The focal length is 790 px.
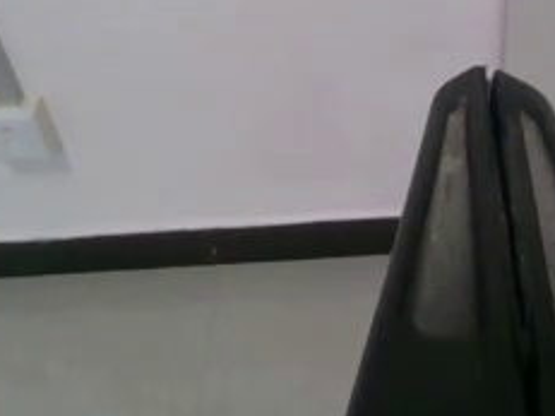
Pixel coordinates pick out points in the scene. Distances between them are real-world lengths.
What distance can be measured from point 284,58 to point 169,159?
240mm

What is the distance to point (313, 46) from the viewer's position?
37.87 inches

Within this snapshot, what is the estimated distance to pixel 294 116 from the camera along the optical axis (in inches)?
41.25

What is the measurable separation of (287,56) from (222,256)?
382mm

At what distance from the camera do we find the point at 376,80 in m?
0.99

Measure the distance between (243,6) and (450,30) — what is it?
248mm

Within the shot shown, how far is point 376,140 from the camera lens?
107.0 cm

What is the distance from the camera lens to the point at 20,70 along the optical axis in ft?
3.37

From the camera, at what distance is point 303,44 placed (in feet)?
3.15

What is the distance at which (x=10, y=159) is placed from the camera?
1102mm

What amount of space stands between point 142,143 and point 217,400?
0.36 metres

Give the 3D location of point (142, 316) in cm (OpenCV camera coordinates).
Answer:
(-19.0, 15.5, 123.2)

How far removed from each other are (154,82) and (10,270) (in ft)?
1.46

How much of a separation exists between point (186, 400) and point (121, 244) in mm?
254

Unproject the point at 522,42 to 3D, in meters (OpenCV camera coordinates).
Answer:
(0.256, -0.174, 0.786)

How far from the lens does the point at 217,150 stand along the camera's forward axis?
1101 mm

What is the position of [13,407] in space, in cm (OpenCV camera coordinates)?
(-34.9, 26.6, 118.2)

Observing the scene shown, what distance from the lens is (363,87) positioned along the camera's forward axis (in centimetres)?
100.3
